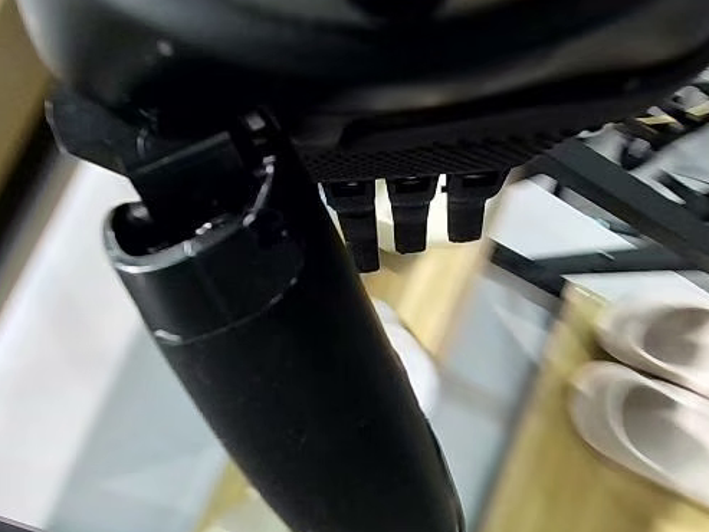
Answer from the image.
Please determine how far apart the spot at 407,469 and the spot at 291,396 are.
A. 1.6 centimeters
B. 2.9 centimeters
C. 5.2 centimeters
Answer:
B
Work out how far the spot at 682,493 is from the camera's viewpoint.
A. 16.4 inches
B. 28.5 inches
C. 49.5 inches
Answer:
A
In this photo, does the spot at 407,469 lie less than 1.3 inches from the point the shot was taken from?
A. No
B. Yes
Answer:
A
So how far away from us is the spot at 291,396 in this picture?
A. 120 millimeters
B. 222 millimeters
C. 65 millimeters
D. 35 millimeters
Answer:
C
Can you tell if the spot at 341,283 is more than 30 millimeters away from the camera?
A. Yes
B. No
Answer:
A
